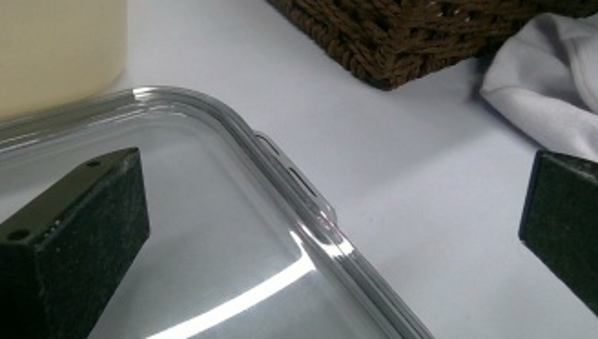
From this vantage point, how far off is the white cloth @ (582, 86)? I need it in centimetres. 18.5 cm.
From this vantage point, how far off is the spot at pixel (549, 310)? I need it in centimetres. 12.2 cm.
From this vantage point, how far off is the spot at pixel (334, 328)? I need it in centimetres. 10.3 cm.
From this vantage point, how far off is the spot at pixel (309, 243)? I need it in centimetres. 11.7 cm.
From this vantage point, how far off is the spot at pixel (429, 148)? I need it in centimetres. 15.9 cm.
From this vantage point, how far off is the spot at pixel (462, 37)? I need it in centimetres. 19.1 cm.
